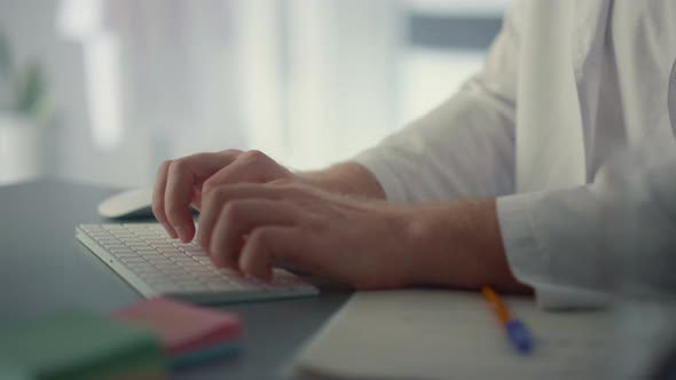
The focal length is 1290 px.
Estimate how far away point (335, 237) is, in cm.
106.6
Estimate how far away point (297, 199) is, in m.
1.101
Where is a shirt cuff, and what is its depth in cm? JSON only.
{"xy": [536, 254], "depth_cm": 105.1}
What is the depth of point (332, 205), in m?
1.107
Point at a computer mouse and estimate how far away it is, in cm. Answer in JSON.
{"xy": [128, 205], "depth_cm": 142.7}
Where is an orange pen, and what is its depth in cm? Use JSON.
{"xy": [508, 321], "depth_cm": 95.4}
